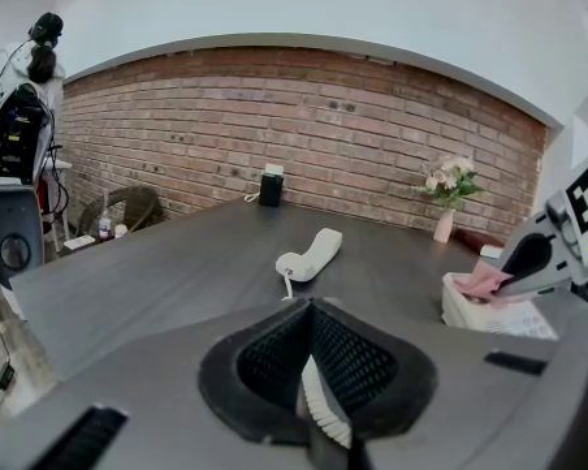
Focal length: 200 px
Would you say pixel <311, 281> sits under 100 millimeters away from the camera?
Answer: No
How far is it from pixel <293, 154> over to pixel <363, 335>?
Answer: 791 millimeters
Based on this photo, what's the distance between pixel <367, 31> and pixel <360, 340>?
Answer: 862 millimeters
